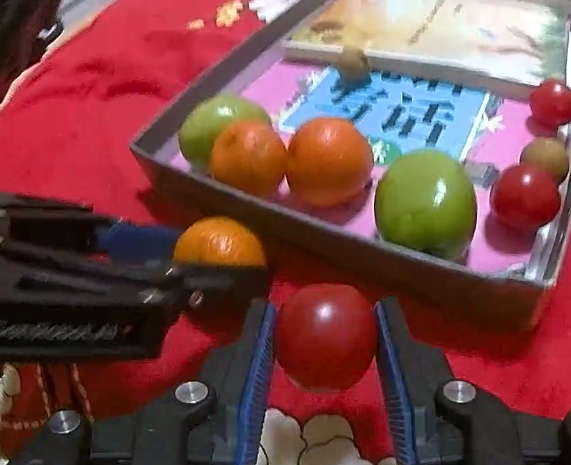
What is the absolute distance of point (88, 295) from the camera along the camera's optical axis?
3.91 inches

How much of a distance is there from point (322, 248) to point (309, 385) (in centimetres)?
7.9

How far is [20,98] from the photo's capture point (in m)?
0.381

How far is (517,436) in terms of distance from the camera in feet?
0.204

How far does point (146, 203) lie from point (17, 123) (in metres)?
0.226

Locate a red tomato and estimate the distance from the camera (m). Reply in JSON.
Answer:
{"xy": [324, 334], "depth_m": 0.108}

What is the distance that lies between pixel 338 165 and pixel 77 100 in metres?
0.318

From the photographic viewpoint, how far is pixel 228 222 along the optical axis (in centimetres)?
19.1

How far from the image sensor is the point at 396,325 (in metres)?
0.104

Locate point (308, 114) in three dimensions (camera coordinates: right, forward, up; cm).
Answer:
(1.4, 25.9, 7.3)

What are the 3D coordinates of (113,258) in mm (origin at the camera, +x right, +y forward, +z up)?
(-77, 182, -12)

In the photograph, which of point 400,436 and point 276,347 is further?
point 276,347

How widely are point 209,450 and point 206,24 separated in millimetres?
396

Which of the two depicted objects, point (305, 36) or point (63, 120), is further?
point (63, 120)

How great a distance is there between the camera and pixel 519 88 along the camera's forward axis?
0.729 feet

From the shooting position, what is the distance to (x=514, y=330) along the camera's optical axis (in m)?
0.150

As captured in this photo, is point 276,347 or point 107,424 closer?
point 107,424

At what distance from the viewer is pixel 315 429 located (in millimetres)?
153
